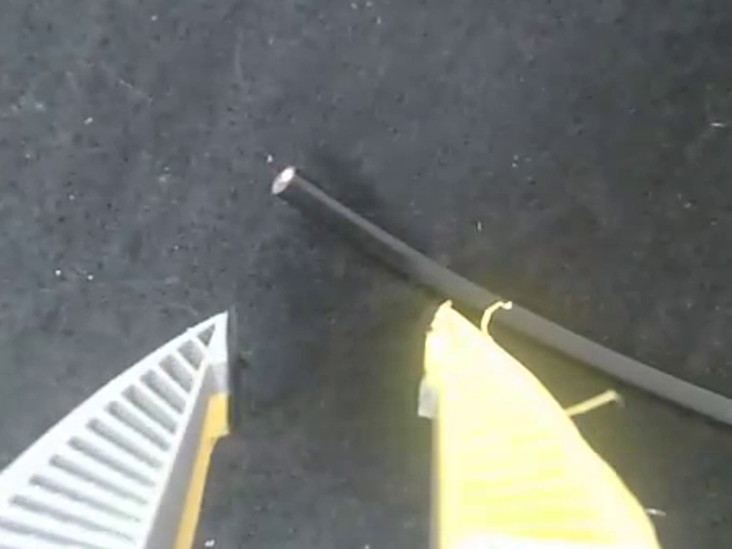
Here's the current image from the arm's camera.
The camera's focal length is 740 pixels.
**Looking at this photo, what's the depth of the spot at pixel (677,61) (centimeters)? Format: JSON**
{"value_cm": 13.5}

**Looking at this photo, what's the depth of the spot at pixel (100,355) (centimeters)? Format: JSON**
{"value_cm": 13.4}

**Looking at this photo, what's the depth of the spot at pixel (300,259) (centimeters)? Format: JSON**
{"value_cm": 13.5}

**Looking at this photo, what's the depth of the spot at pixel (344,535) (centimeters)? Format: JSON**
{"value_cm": 14.9}

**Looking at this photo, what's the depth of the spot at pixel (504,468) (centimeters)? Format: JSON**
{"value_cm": 9.4}

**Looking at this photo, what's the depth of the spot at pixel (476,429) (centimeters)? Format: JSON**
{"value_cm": 10.0}

